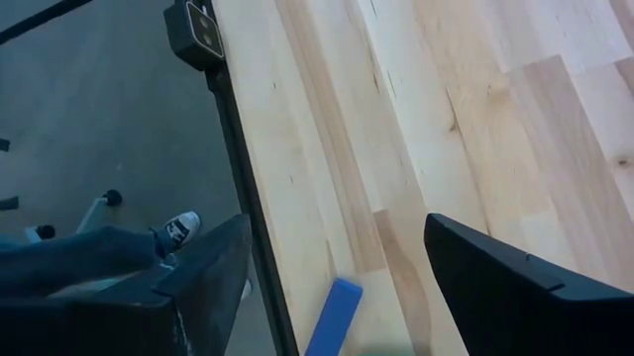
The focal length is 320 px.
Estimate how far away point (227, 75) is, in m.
0.325
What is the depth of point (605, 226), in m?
0.235
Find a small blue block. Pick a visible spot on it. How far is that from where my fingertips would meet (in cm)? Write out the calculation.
Where the fingertips would meet: at (346, 231), depth ≈ 10.9 cm
Small blue block: at (338, 311), depth ≈ 27.0 cm
Forward = object depth - fingertip depth = 27.0 - 10.9 = 16.1 cm
Right of the fingertips ≈ 0.9 cm
Down from the fingertips ≈ 9.6 cm
Straight-line distance = √(forward² + right² + down²) = √(16.1² + 0.9² + 9.6²) = 18.8 cm
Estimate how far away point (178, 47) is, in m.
0.280
